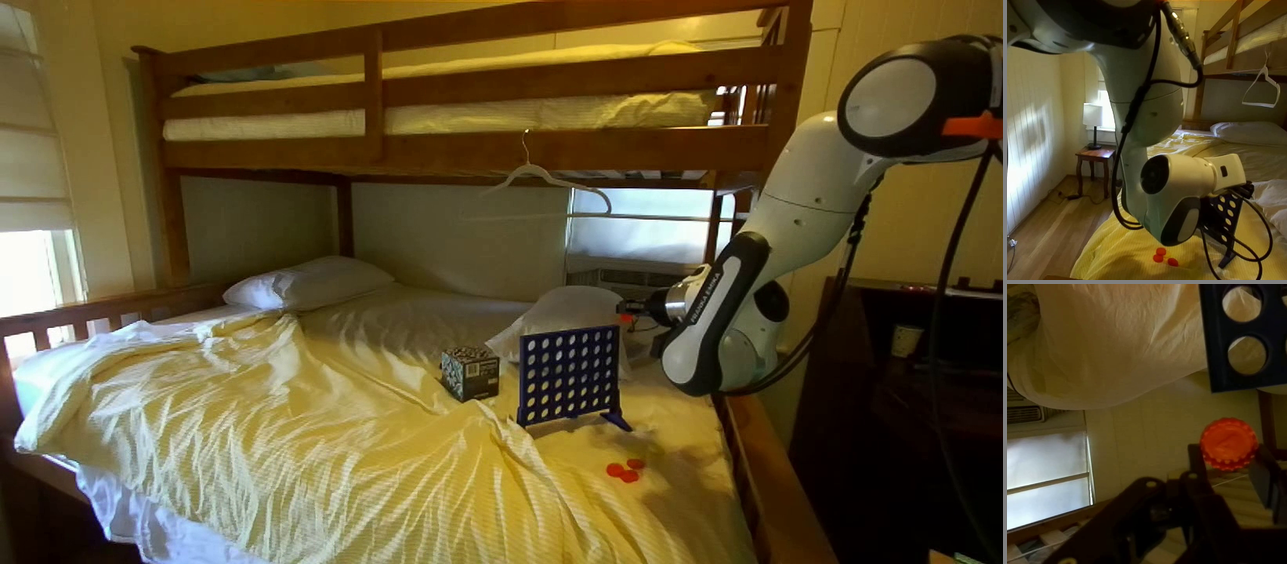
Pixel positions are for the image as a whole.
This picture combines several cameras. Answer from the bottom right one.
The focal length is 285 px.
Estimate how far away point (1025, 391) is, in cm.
65.8
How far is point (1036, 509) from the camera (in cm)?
118.7
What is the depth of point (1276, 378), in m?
0.17
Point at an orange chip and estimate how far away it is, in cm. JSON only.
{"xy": [1229, 443], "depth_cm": 16.1}
